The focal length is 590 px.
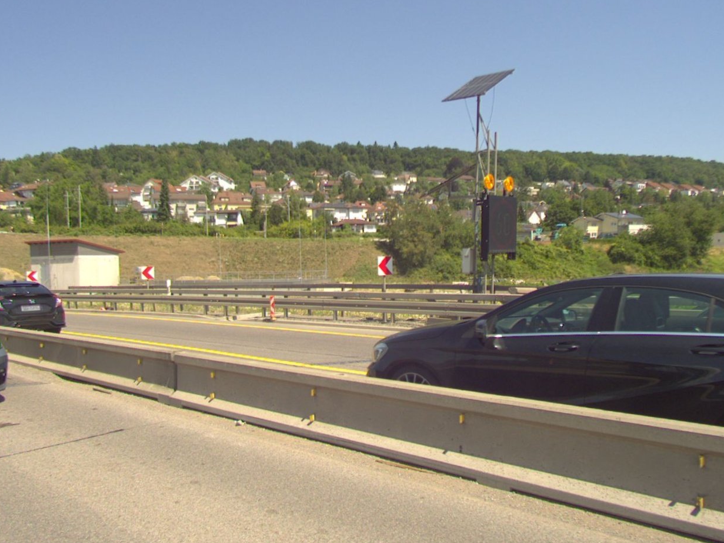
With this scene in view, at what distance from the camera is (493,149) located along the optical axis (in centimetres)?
1458

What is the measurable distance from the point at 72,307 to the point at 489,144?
1074 centimetres

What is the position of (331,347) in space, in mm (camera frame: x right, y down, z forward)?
(-633, 1533, 12066)

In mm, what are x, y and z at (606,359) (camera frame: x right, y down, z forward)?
(1774, 620, 4367)

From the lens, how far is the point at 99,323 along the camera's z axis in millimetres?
20472

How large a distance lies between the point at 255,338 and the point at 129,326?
6.52 meters

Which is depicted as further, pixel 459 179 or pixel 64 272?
pixel 64 272

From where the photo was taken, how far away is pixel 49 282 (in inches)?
1951

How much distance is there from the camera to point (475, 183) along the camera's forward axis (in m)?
14.8

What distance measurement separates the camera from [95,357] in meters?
7.87

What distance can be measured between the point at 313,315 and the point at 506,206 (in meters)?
8.51

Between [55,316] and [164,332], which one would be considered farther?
[164,332]

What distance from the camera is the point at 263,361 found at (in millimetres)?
10397

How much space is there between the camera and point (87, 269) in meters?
49.4

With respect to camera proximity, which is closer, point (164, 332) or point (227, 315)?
point (164, 332)

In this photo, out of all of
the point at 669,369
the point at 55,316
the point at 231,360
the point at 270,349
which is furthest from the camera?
the point at 55,316

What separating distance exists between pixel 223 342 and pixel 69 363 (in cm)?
528

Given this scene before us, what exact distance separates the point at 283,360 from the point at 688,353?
7324 millimetres

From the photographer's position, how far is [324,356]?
11.0 meters

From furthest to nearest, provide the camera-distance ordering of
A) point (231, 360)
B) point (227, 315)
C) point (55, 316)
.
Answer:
point (227, 315) → point (55, 316) → point (231, 360)

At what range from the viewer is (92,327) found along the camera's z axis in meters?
18.4

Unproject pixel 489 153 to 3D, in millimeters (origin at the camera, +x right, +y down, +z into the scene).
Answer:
(3065, -2789, 14387)

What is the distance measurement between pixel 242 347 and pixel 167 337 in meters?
3.19
